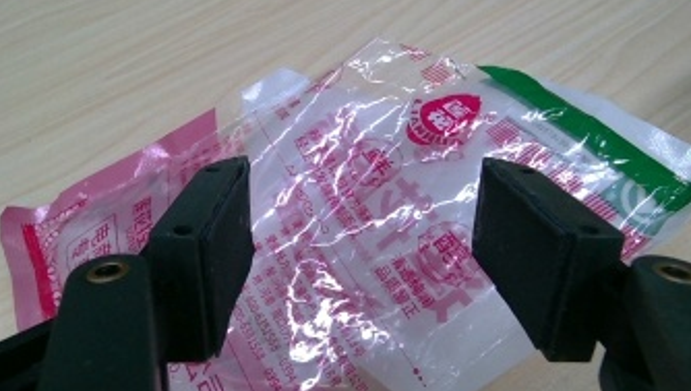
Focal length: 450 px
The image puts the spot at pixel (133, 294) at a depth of 2.6 in.
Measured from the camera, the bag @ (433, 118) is 6.5 in away.
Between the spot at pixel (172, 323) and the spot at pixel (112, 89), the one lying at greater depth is the spot at pixel (112, 89).
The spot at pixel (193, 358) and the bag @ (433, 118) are 4.6 in apart.
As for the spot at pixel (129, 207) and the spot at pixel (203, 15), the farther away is the spot at pixel (203, 15).
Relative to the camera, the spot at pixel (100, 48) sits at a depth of 10.7 in.
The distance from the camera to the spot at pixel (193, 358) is 3.1 in.
